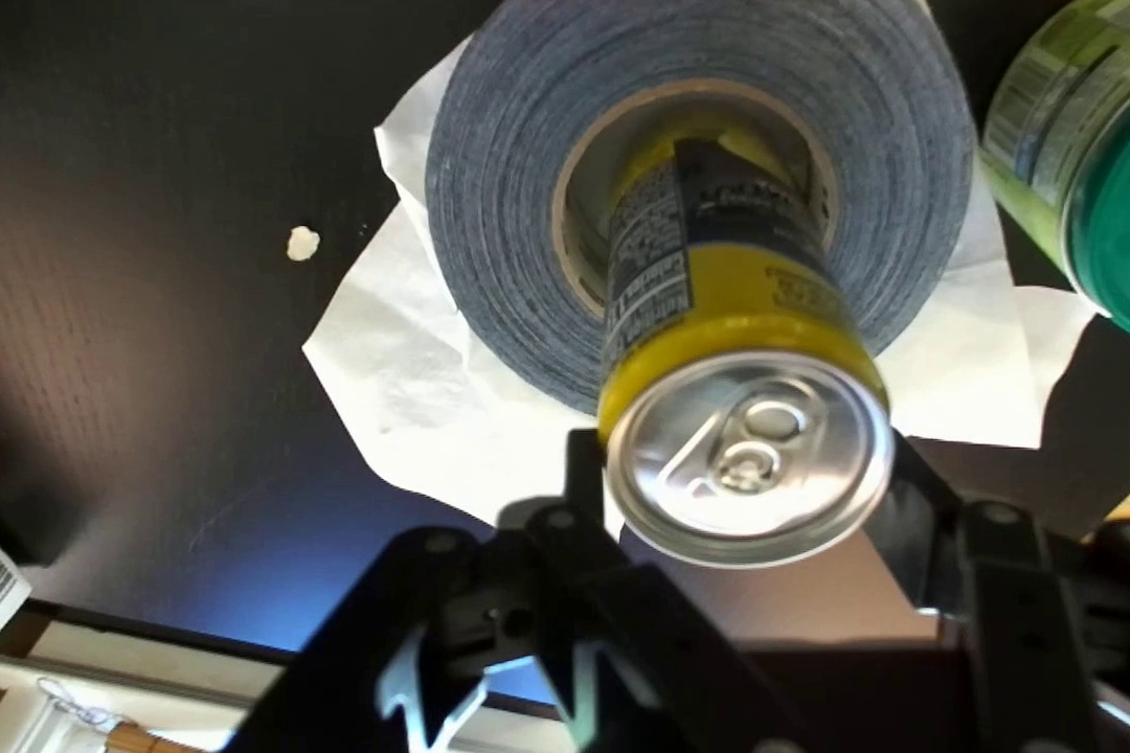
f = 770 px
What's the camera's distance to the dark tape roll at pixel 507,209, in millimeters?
roughly 224 mm
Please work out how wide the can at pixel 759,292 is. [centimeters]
roughly 4.8 cm
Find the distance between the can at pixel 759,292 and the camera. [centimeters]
roughly 13.8 cm
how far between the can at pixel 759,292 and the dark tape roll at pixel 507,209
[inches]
roughly 4.2 in
